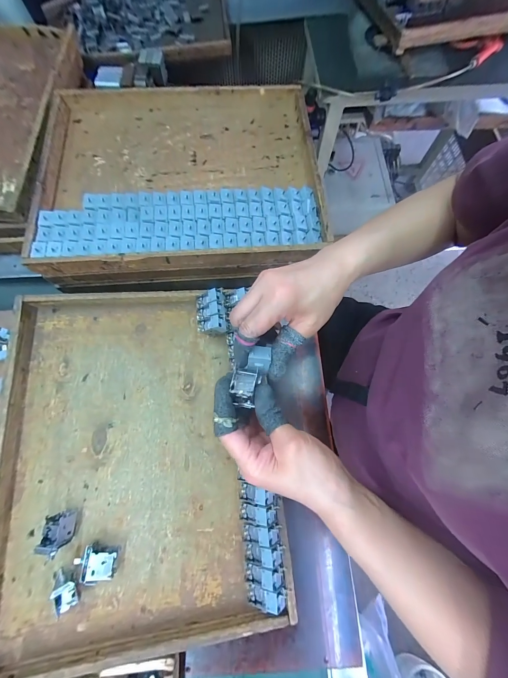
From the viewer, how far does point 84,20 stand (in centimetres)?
68.6

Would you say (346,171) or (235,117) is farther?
(346,171)

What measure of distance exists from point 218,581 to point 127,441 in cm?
23.9

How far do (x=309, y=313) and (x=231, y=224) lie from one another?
0.896 ft

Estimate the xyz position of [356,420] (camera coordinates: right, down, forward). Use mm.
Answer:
(147, 117, 381)

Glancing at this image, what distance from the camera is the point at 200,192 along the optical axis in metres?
0.467

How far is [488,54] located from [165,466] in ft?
3.748

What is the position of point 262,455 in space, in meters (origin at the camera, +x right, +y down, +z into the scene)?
(0.008, 0.103, 0.236)

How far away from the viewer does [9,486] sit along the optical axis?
36.7 centimetres

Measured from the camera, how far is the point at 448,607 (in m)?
0.211

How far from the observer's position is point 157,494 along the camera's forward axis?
0.402 m

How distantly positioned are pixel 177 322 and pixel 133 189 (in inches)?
10.23

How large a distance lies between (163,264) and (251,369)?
0.911 ft

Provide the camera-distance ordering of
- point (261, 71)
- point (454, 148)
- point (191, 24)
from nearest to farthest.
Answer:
point (191, 24)
point (261, 71)
point (454, 148)

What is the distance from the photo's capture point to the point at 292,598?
1.192 ft

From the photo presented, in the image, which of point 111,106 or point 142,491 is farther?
point 111,106

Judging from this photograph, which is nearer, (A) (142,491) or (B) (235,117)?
(A) (142,491)

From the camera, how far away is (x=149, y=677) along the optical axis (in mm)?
343

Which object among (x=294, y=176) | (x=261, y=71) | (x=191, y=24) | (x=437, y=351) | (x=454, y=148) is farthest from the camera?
(x=454, y=148)

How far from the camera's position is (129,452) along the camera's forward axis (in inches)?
16.21

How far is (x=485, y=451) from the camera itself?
0.172 meters

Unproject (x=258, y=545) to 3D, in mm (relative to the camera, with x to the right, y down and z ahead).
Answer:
(7, 286, 368)

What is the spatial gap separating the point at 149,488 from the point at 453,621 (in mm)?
370
